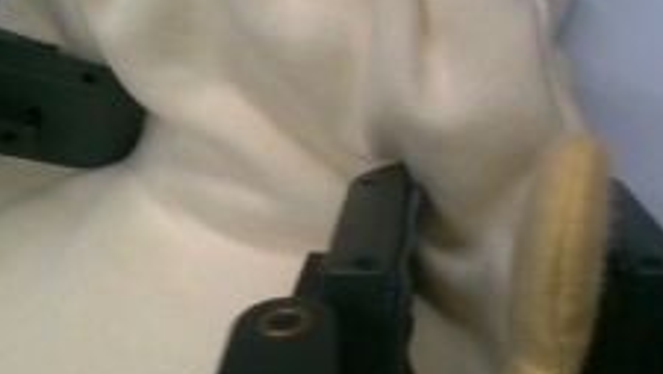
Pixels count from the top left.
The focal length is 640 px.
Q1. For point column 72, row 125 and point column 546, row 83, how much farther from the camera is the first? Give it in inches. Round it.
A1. 1 in.

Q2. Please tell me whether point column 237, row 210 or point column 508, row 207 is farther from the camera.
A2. Point column 237, row 210.

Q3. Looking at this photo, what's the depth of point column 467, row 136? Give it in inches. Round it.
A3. 3 in.

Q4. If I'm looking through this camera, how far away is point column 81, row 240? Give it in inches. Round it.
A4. 4 in.

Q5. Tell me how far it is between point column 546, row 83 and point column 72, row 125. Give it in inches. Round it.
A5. 3 in.

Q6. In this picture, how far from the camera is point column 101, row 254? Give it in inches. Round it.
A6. 4 in.

